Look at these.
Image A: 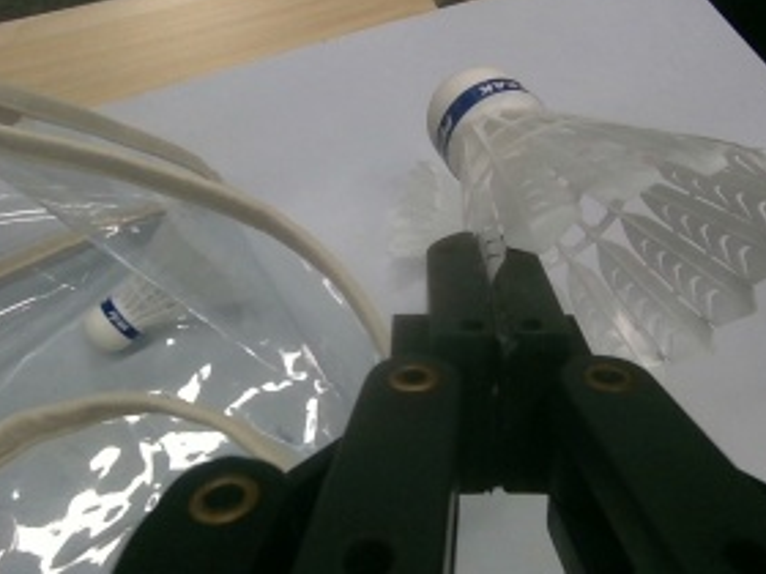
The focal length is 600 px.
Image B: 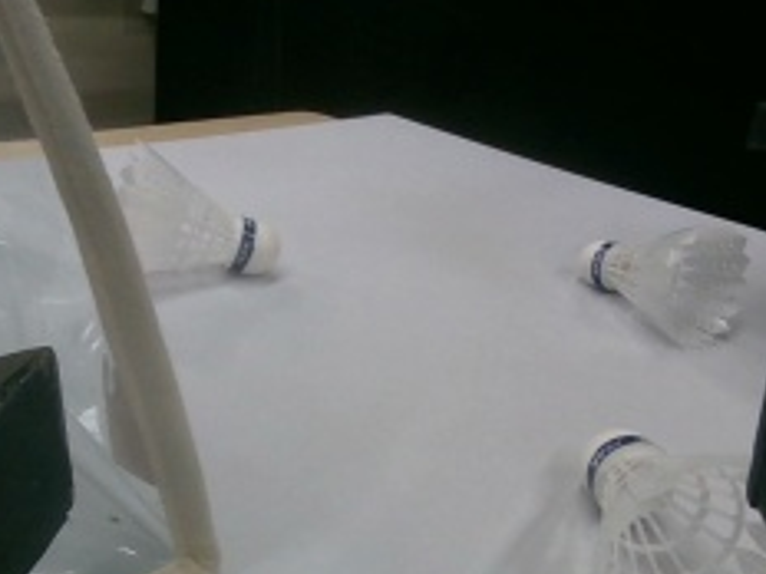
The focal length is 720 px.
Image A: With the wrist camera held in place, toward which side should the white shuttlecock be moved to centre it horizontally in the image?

Right.

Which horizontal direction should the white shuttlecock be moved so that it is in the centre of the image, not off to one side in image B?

Left.

